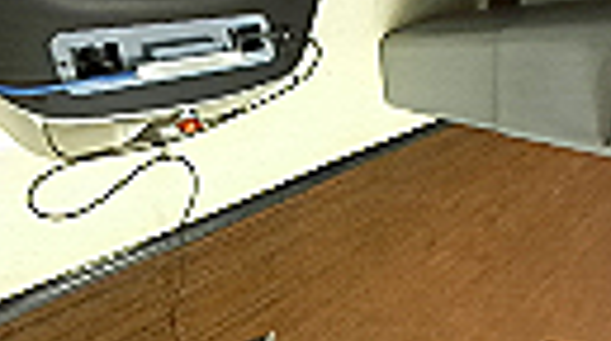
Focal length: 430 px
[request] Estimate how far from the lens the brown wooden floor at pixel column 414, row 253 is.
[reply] 1.4 m
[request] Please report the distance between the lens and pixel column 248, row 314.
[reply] 1.0 m
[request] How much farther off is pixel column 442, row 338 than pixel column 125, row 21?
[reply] 1.2 m
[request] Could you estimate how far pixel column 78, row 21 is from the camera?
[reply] 0.4 m
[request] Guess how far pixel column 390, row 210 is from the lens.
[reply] 1.3 m
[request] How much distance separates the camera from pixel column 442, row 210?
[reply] 1.4 m
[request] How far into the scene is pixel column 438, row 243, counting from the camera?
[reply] 1.5 m
